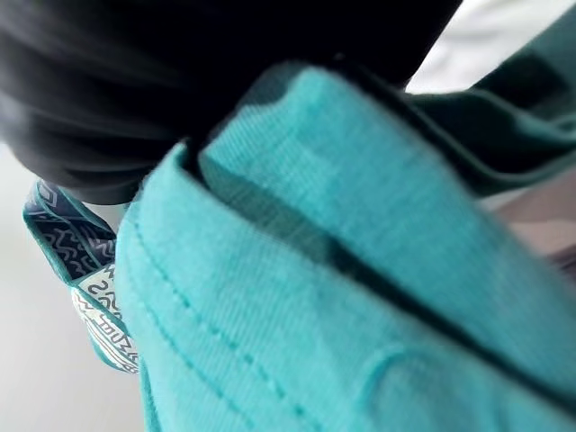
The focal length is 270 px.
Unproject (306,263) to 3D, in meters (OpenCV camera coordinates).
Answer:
(0.005, 0.007, 0.050)

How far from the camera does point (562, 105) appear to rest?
6.4cm

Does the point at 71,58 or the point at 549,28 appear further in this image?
the point at 549,28

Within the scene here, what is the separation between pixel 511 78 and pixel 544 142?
0.02 m

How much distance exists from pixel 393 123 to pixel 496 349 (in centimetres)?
4.2

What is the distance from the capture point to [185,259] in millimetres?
59

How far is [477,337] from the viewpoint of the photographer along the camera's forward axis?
46mm

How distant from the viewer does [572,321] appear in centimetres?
4.0

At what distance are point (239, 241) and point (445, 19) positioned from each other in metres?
0.07

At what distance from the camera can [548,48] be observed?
0.07m

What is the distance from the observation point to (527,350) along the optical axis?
43 mm

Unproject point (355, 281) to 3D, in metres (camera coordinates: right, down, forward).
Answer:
(0.014, 0.010, 0.050)

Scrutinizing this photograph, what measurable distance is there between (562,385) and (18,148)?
0.11 metres

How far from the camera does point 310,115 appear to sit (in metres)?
0.05

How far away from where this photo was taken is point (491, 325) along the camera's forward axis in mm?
45

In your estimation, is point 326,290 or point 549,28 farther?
point 549,28
